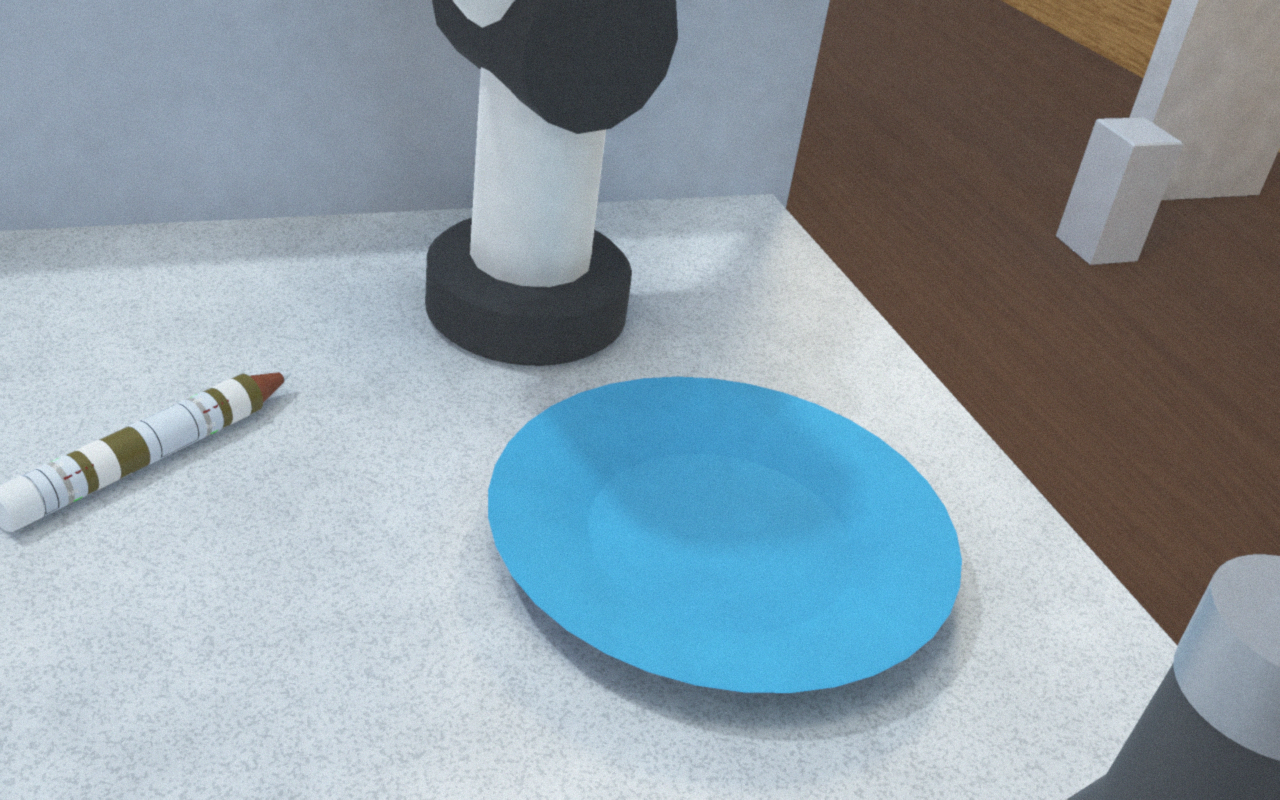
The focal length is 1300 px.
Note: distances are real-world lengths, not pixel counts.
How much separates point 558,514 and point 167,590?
156 mm

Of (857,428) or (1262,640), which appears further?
(857,428)

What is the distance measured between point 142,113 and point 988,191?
249.0 cm

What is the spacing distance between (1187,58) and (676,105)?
235.8 cm

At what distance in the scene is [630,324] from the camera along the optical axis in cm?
69.3

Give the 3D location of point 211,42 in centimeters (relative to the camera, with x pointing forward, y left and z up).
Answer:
(67.0, 22.1, 18.4)

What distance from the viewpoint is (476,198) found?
0.64 m

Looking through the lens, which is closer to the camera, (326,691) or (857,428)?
(326,691)

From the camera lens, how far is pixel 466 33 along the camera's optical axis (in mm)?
588

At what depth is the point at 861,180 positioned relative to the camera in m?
2.88

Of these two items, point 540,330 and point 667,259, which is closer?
point 540,330

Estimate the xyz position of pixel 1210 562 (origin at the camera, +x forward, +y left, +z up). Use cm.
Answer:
(192.5, -84.4, -24.0)

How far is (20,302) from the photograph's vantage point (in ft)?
2.09

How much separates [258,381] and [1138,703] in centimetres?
39.5

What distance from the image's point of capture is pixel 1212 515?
202.1cm

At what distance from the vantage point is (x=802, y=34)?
78.5 centimetres

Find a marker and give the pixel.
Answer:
(132, 448)

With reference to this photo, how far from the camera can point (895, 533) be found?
22.03 inches
